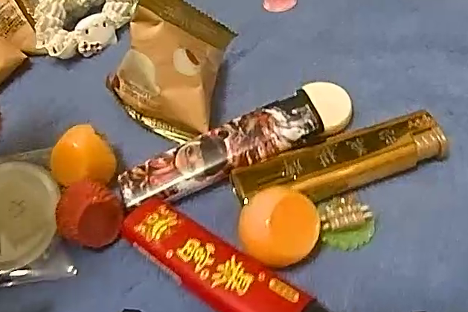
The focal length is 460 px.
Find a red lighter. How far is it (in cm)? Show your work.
Pixel: (234, 275)
Opposite edges: (213, 309), (248, 255)
Span in the image = sqrt((248 - 213)^2 + (309 - 255)^2) = 64 px
Physical span ≈ 1.9 cm
Depth = focal length * physical span / span in the image = 460 * 1.9 / 64 = 13.7 cm
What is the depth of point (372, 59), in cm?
19.8
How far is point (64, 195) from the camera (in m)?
0.15
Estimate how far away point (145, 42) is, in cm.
15.5
